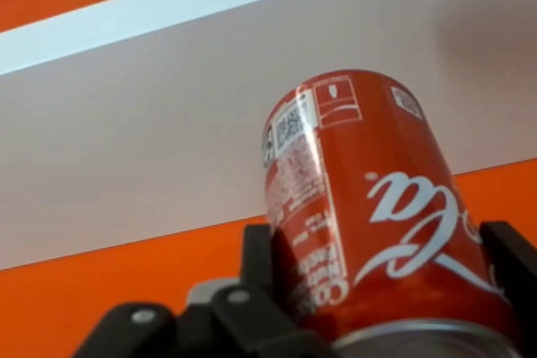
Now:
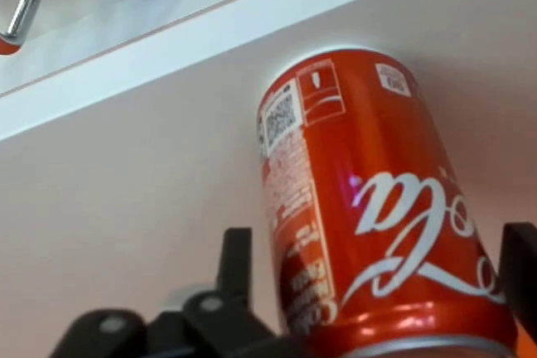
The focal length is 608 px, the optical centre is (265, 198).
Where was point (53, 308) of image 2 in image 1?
[58, 184]
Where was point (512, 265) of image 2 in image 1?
on the gripper
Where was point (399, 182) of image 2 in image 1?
moved
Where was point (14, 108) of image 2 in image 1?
[38, 38]
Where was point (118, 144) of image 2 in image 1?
[122, 73]
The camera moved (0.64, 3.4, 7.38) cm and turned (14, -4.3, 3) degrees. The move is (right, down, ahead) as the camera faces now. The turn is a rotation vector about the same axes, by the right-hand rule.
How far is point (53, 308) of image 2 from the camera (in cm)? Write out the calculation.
Match in image 1: (58, 184)
Lens distortion: small
Corrected for the turn = (58, 184) rotated by (-14, 4.3, -3) degrees = (107, 343)
Parallax in x = 107 - 53 = 54 px
Pixels from centre = 107 - 265 = -158 px
Depth = (focal length * move right - pixels from centre * move ahead) / parallax = (608 * 0.64 - (-158) * 7.38) / 54 = (389.12 - (-1166.04)) / 54 = 1555.16 / 54 = 28.8 cm
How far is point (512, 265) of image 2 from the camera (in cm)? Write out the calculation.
Match in image 1: it moves with the camera, so can't triangulate
Depth ~ 15.7 cm
